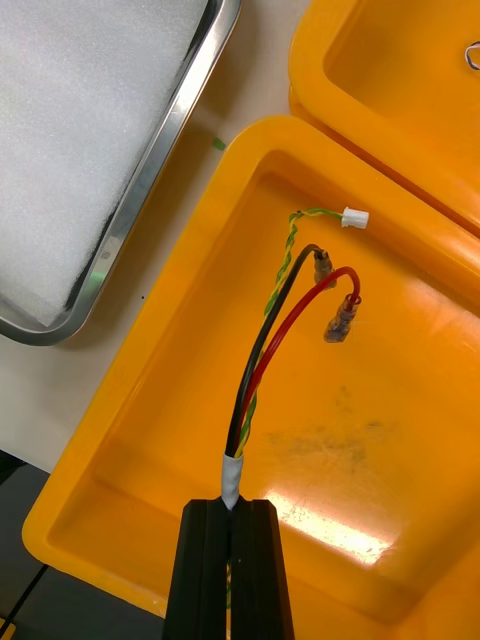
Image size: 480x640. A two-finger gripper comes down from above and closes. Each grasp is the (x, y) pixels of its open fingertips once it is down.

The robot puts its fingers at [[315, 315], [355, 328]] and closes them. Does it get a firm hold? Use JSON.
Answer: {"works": true}

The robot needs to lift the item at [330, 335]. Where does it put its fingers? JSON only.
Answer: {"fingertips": [[311, 312], [360, 322]]}

